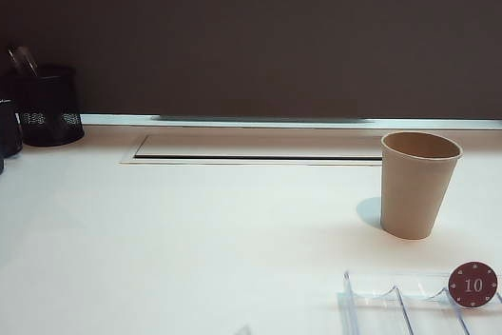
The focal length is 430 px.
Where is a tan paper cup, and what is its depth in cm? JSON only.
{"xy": [419, 159], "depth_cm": 39.3}
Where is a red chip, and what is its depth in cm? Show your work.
Pixel: (473, 282)
Opposite edges: (448, 285), (496, 285)
Span in pixels = 496 − 448 = 48 px
True span ≈ 3.9 cm
Depth = focal length × true span / span in pixels = 430 × 3.9 / 48 = 34.9 cm
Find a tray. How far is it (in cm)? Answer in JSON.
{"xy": [405, 325], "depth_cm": 32.4}
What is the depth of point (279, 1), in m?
0.627
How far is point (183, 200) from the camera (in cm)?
49.3
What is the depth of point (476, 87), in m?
0.708
